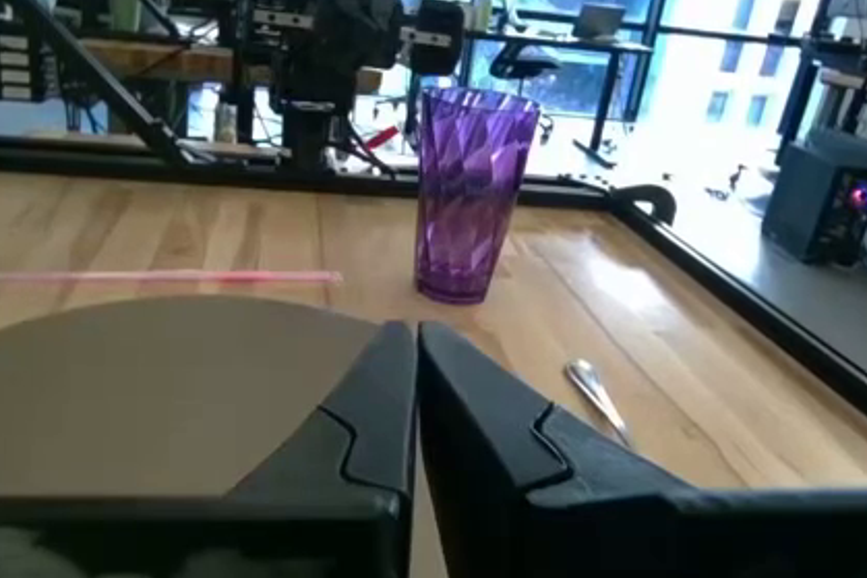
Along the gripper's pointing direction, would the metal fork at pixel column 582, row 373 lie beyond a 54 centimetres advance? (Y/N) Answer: N
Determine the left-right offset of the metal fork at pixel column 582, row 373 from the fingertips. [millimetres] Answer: 136 millimetres to the right
